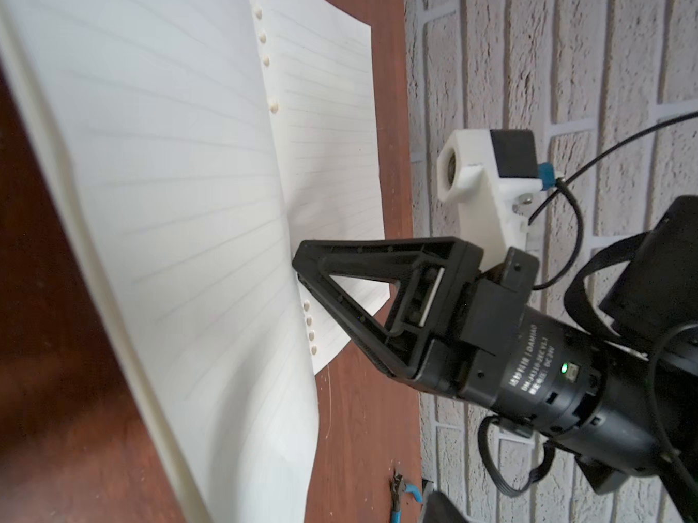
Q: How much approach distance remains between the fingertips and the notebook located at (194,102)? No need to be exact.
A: That'd be 0.04 meters.
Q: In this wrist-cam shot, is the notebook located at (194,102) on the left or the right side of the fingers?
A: Left for the notebook located at (194,102).
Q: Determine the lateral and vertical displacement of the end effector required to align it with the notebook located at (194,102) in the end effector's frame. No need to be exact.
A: You'd move 0.04 meters to the left and 0.09 meters up.
